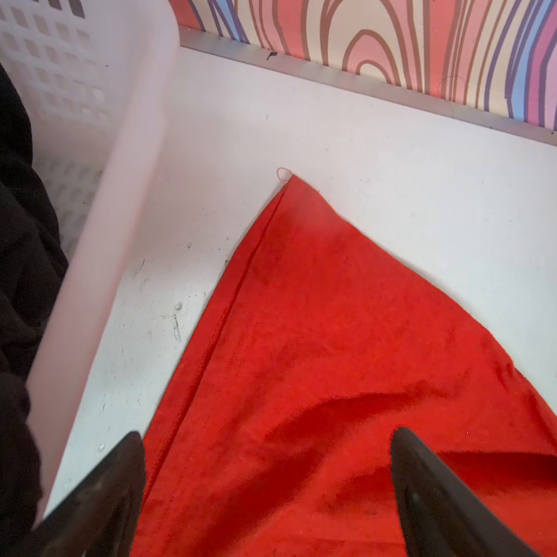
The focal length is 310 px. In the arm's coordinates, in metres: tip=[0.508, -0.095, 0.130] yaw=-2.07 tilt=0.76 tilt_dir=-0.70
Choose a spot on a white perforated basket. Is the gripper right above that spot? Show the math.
White perforated basket: at (86, 55)
Spot straight below the gripper: (227, 408)
Error right in the image ≈ -0.082 m
Error up in the image ≈ 0.168 m
Image right, in the arm's axes = (cos(yaw), sin(yaw)) = (cos(-2.07), sin(-2.07)) = (-0.479, -0.878)
Image up, in the arm's axes = (-sin(yaw), cos(yaw)) = (0.878, -0.479)
Move = error right × image right + error up × image up = -0.082 × (-0.479, -0.878) + 0.168 × (0.878, -0.479) = (0.187, -0.008) m
Target = tip + move = (0.508, -0.095) + (0.187, -0.008) = (0.695, -0.103) m
Distance to move = √(0.187² + (-0.008)²) = 0.187 m
Lined up (within 0.02 m)? 0.187 ≥ 0.02, so no
